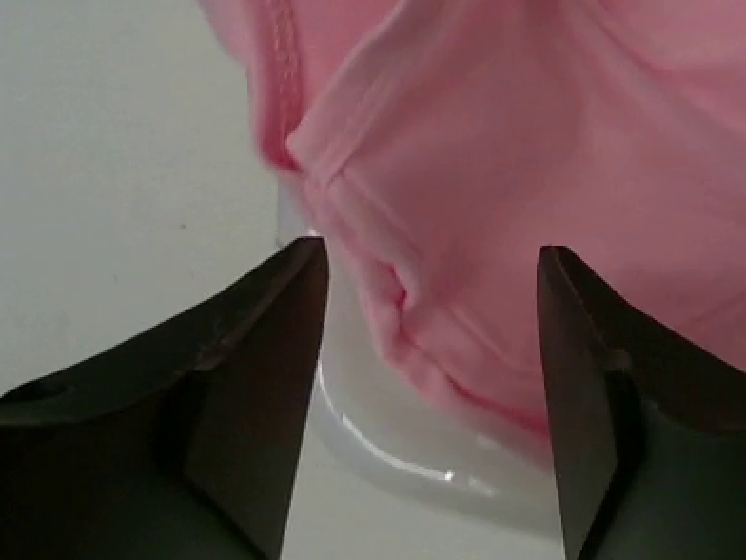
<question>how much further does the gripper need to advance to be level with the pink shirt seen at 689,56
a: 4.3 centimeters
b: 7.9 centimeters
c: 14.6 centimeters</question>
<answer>b</answer>
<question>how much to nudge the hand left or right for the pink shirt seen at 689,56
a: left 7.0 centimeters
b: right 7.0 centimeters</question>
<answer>b</answer>
